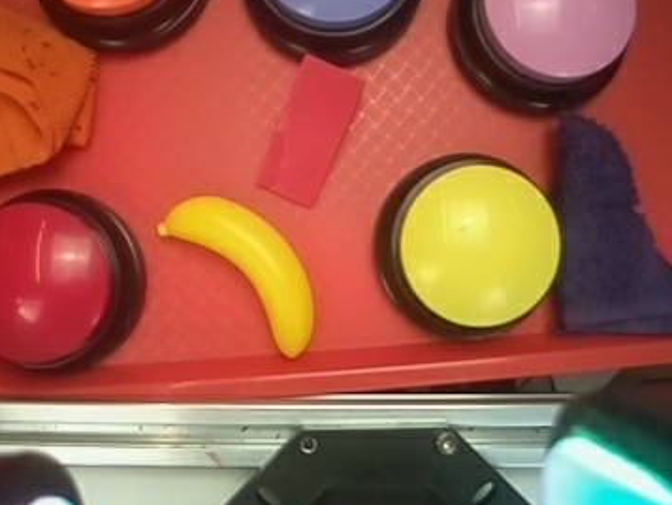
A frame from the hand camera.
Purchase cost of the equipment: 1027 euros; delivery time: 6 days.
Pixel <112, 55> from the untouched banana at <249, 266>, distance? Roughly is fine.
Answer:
125 millimeters
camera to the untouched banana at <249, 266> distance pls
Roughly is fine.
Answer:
279 millimeters
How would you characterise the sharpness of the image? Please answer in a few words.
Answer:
Slightly soft, but objects are recognisable.
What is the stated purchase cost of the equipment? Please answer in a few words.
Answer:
1027 euros
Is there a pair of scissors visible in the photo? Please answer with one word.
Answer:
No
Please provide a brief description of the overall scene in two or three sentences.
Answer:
A red tray holds several round, coloured, dome-topped buttons with black bases, along with a yellow banana and a flat red piece. An orange cloth lies at the left and a dark blue cloth at the right. Below the tray, a metal rail and dark equipment are visible.
